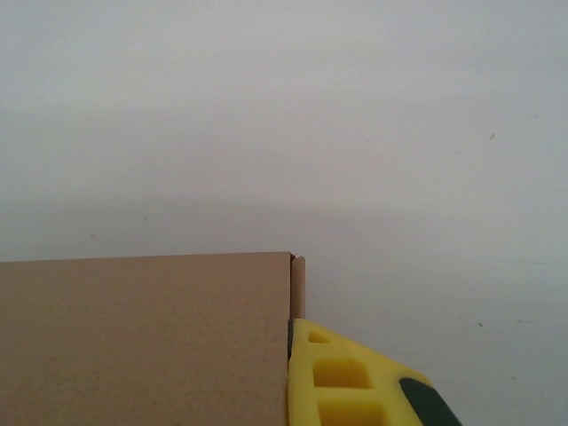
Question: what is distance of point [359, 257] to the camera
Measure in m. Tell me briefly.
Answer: Estimated at 0.192 metres.

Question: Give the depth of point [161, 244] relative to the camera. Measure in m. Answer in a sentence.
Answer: The camera is 0.202 metres from point [161, 244].

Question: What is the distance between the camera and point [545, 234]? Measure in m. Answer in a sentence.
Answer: Point [545, 234] sits about 0.193 metres away.

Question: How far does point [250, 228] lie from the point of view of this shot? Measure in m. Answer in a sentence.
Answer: It's 0.203 metres away.

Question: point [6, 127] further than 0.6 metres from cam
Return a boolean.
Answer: False

